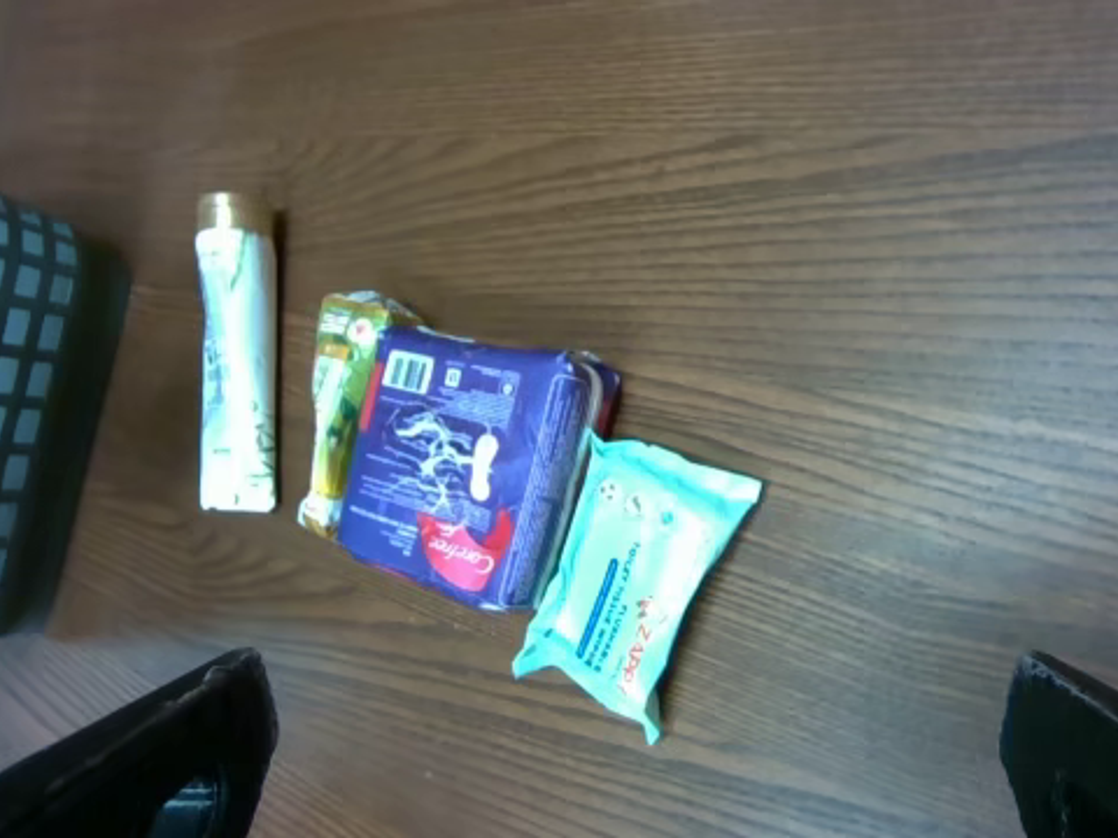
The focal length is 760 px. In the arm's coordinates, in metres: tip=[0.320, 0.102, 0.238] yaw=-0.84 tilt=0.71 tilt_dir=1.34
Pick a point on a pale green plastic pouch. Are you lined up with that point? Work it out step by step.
Pale green plastic pouch: at (664, 508)
Where the gripper would land, going straight down: (900, 573)
Offset right in the picture: about -0.096 m
Offset up in the picture: about 0.027 m
Picture right, in the arm's axes = (cos(yaw), sin(yaw)) = (cos(-0.84), sin(-0.84)) = (0.667, -0.745)
Picture up, in the arm's axes = (-sin(yaw), cos(yaw)) = (0.745, 0.667)
Move = offset right * picture right + offset up * picture up = -0.096 * (0.667, -0.745) + 0.027 * (0.745, 0.667) = (-0.044, 0.090) m
Target = tip + move = (0.320, 0.102) + (-0.044, 0.090) = (0.276, 0.192) m
Length of the move = sqrt((-0.044)^2 + 0.090^2) = 0.100 m
Lined up (within 0.02 m)? 0.100 >= 0.02, so no
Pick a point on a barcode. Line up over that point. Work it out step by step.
Barcode: at (411, 368)
Where the gripper would land, going straight down: (900, 573)
Offset right in the picture: about -0.226 m
Offset up in the picture: about 0.097 m
Picture right, in the arm's axes = (cos(yaw), sin(yaw)) = (cos(-0.84), sin(-0.84)) = (0.667, -0.745)
Picture up, in the arm's axes = (-sin(yaw), cos(yaw)) = (0.745, 0.667)
Move = offset right * picture right + offset up * picture up = -0.226 * (0.667, -0.745) + 0.097 * (0.745, 0.667) = (-0.078, 0.233) m
Target = tip + move = (0.320, 0.102) + (-0.078, 0.233) = (0.242, 0.335) m
Length of the move = sqrt((-0.078)^2 + 0.233^2) = 0.246 m
Already lined up (within 0.02 m)? 0.246 >= 0.02, so no
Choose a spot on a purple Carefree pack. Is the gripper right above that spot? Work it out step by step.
Purple Carefree pack: at (483, 410)
Where the gripper would land, going straight down: (900, 573)
Offset right in the picture: about -0.177 m
Offset up in the picture: about 0.072 m
Picture right, in the arm's axes = (cos(yaw), sin(yaw)) = (cos(-0.84), sin(-0.84)) = (0.667, -0.745)
Picture up, in the arm's axes = (-sin(yaw), cos(yaw)) = (0.745, 0.667)
Move = offset right * picture right + offset up * picture up = -0.177 * (0.667, -0.745) + 0.072 * (0.745, 0.667) = (-0.064, 0.180) m
Target = tip + move = (0.320, 0.102) + (-0.064, 0.180) = (0.256, 0.282) m
Length of the move = sqrt((-0.064)^2 + 0.180^2) = 0.191 m
Lined up (within 0.02 m)? 0.191 >= 0.02, so no
